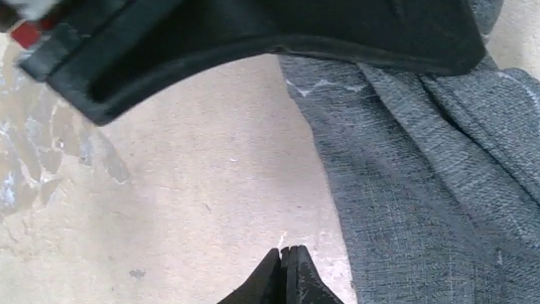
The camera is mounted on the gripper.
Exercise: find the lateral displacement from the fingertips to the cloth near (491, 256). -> right 73 mm
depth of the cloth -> around 157 mm
